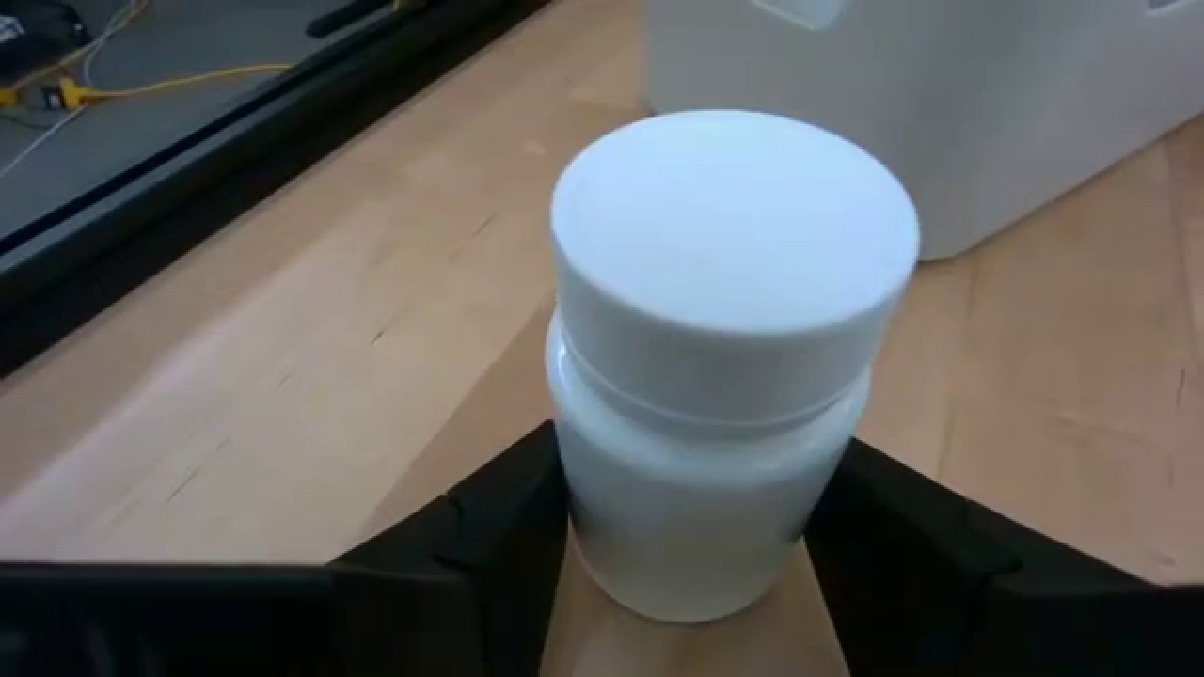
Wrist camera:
Operator: The white cap at (x=738, y=228): how wide?
Robot: 3.2 centimetres.
